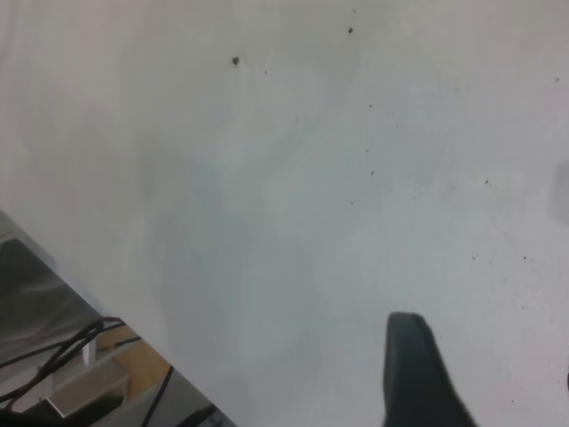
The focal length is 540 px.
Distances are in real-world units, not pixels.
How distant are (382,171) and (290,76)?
0.201 ft

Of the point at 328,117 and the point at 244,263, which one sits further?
the point at 244,263

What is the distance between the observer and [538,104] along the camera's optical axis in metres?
0.19

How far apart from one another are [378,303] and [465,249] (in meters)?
0.06

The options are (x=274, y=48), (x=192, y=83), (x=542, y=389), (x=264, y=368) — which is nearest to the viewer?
(x=542, y=389)

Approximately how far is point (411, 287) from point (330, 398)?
9.5 cm

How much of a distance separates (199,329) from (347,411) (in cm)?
11.5

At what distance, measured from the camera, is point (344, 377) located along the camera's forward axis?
29.0 cm

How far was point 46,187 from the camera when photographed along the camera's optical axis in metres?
0.43

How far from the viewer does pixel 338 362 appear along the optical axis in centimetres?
28.9

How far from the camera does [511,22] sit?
187 mm

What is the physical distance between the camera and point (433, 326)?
245 millimetres

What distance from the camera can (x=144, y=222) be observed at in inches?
14.23

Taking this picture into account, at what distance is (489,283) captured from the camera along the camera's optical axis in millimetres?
222

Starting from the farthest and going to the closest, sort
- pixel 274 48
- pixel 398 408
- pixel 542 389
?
pixel 274 48, pixel 542 389, pixel 398 408

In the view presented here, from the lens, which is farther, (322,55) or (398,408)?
(322,55)

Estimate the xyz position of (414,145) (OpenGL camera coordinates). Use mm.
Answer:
(53, 28, -223)

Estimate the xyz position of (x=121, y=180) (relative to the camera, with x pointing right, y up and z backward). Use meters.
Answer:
(-0.109, 0.022, -0.362)

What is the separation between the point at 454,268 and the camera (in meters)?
0.23

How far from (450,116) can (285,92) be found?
0.262 feet

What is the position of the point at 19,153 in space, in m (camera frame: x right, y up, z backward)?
(-0.212, 0.048, -0.438)

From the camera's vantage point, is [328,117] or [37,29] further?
[37,29]
